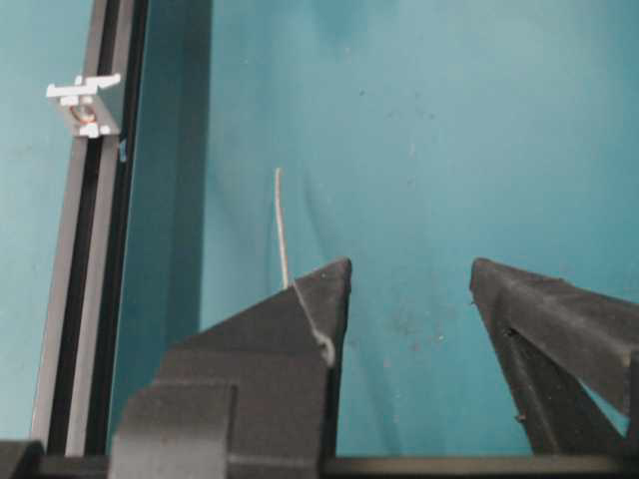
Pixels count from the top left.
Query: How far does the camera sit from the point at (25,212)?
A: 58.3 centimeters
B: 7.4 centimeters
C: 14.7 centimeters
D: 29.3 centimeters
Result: D
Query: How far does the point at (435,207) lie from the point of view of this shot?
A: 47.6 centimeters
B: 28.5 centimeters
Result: B
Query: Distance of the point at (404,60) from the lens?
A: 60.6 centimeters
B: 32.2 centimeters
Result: B
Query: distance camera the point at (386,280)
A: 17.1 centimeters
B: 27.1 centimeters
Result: B
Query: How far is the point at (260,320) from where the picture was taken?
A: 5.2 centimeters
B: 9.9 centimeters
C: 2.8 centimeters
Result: B
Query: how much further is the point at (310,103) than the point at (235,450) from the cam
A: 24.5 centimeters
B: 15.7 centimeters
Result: A
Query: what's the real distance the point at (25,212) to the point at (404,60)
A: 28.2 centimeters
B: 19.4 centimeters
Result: B
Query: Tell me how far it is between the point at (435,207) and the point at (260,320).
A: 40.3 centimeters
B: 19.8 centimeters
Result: B
